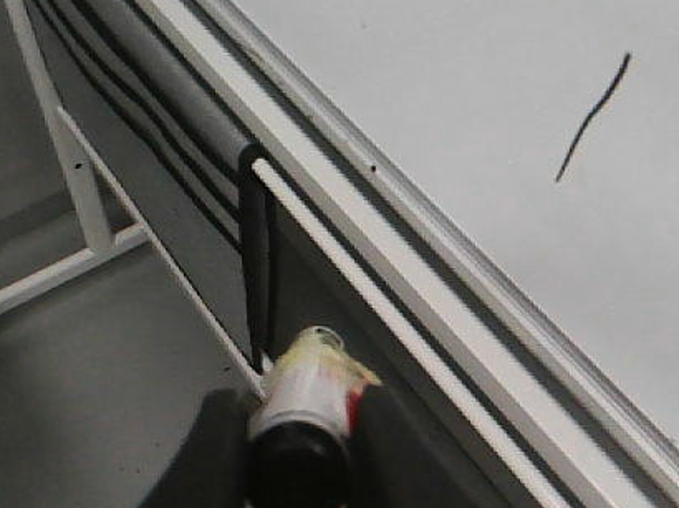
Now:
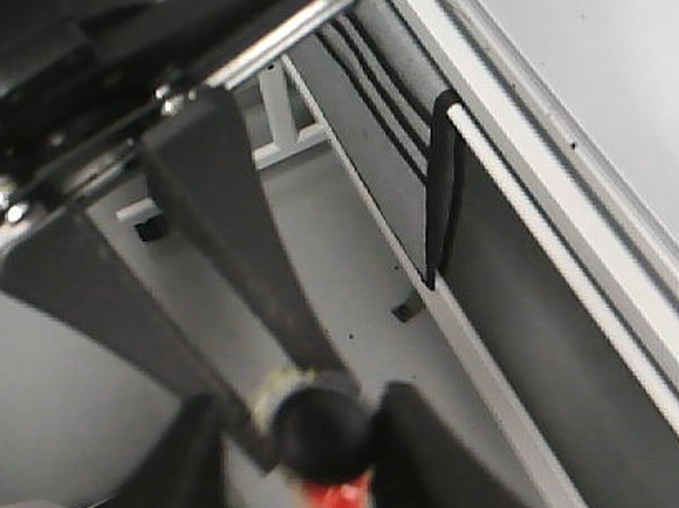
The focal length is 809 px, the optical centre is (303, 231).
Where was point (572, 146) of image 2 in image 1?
[372, 169]
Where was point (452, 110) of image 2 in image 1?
[257, 164]
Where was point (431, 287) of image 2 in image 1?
[259, 370]
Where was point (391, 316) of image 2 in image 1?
hidden
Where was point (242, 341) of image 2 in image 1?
[64, 468]
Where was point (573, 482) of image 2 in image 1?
out of view
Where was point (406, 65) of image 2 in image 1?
[207, 125]
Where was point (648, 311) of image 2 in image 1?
[465, 334]
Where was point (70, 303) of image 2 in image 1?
moved
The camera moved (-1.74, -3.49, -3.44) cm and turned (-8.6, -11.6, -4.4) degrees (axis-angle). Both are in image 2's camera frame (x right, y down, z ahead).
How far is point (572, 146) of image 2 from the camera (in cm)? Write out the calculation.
Match in image 1: (372, 169)
Lens distortion: small
Corrected for the turn = (372, 169) rotated by (8.6, 11.6, 4.4) degrees = (556, 52)
Shift in y = 52 - 146 = -94 px
Pixels from centre = 52 - 231 = -179 px
Depth = (focal length × move down - pixels from centre × move ahead) / shift = (809 × (-3.49) - (-179) × (-3.44)) / (-94) = (-2823.41 - 615.76) / (-94) = -3439.17 / (-94) = 36.6 cm
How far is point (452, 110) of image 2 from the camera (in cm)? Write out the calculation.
Match in image 1: (257, 164)
Lens distortion: small
Corrected for the turn = (257, 164) rotated by (8.6, 11.6, 4.4) degrees = (433, 41)
Shift in y = 41 - 110 = -69 px
Pixels from centre = 41 - 231 = -190 px
Depth = (focal length × move down - pixels from centre × move ahead) / shift = (809 × (-3.49) - (-190) × (-3.44)) / (-69) = (-2823.41 - 653.6) / (-69) = -3477.01 / (-69) = 50.4 cm
